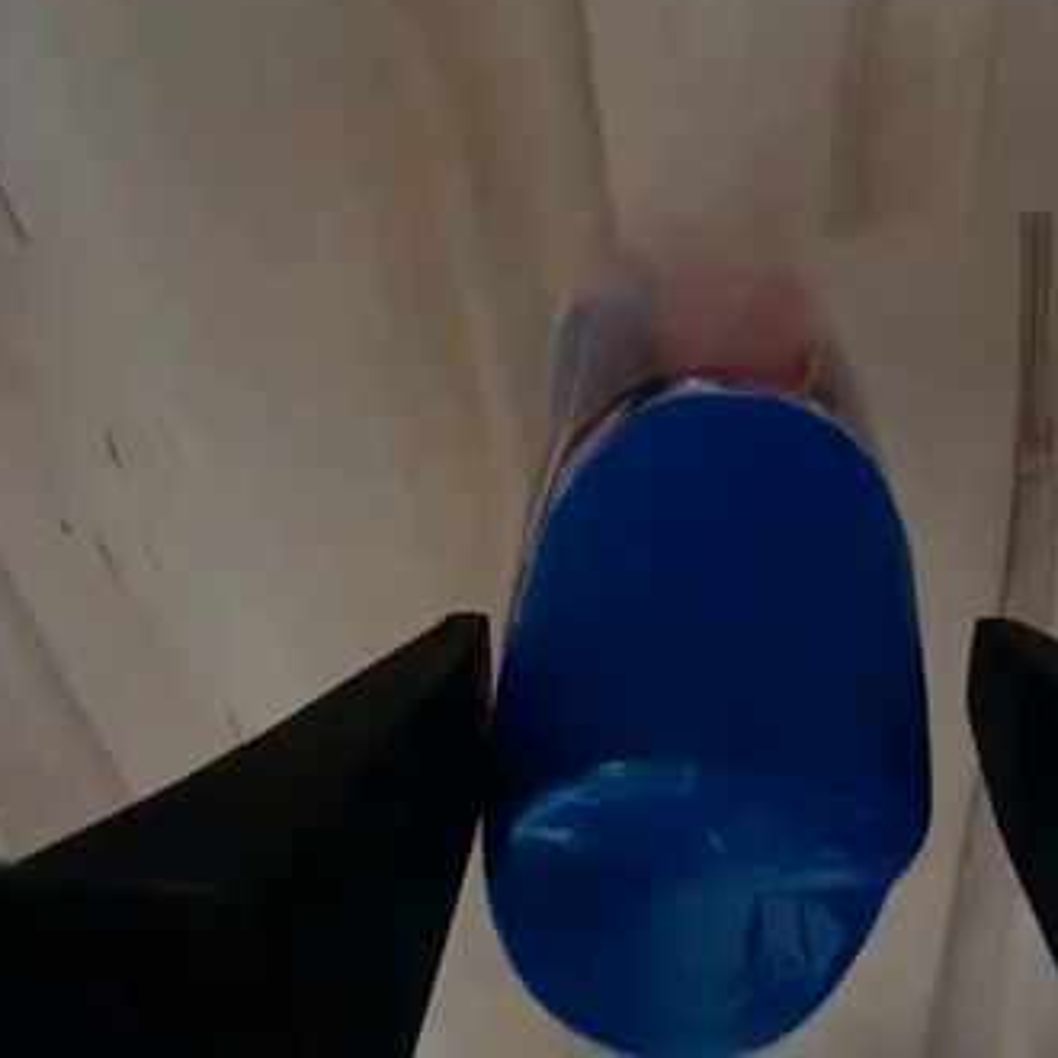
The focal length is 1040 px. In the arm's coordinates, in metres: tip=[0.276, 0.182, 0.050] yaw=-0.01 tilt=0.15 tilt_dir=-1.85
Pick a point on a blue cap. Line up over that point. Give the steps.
Blue cap: pixel (716, 742)
Where the gripper would land: (754, 671)
Error right in the picture ≈ -0.005 m
Error up in the picture ≈ 0.011 m (measured parallel to the ground, though from here the point appears below the landing spot)
Picture right, in the arm's axes = (cos(yaw), sin(yaw)) = (cos(-0.01), sin(-0.01)) = (1.000, -0.010)
Picture up, in the arm's axes = (-sin(yaw), cos(yaw)) = (0.010, 1.000)
Move = error right × picture right + error up × picture up = -0.005 × (1.000, -0.010) + 0.011 × (0.010, 1.000) = (-0.005, 0.011) m
Target = tip + move = (0.276, 0.182) + (-0.005, 0.011) = (0.271, 0.193) m
Length of the move = √((-0.005)² + 0.011²) = 0.012 m
Lined up before the move (within 0.02 m)? 0.012 < 0.02, so yes
